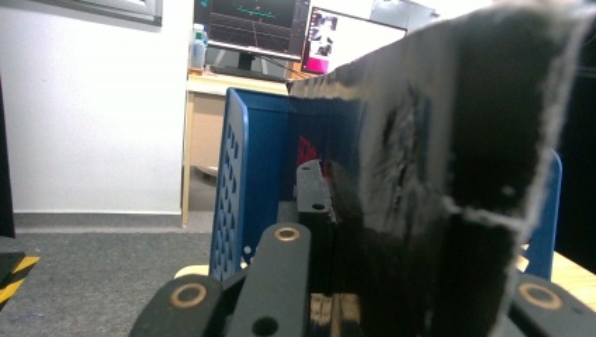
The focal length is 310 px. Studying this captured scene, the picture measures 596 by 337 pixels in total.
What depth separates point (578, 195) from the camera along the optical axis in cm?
132.3

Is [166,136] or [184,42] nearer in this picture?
[184,42]

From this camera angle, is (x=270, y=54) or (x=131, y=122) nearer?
(x=131, y=122)

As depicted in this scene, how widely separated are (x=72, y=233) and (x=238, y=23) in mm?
1304

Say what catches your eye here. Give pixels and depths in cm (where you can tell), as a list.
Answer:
- rack (253, 174): 24.3 cm
- magazine (450, 141)

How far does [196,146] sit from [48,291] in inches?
29.67

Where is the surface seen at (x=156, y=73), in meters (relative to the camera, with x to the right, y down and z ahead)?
(-0.578, -0.387, 1.234)

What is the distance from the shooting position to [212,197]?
6.102 feet

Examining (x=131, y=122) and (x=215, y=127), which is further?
(x=215, y=127)

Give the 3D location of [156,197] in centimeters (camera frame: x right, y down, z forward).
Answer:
(-67.4, 13.6, 144.0)

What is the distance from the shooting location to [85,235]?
134.3cm

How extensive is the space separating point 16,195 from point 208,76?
0.941 metres

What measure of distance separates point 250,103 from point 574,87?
1.673m

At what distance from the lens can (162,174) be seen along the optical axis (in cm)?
140.5

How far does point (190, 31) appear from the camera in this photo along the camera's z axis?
121.4 cm

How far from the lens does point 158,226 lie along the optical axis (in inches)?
58.53

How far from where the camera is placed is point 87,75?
1165 millimetres

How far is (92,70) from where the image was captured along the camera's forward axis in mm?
1164
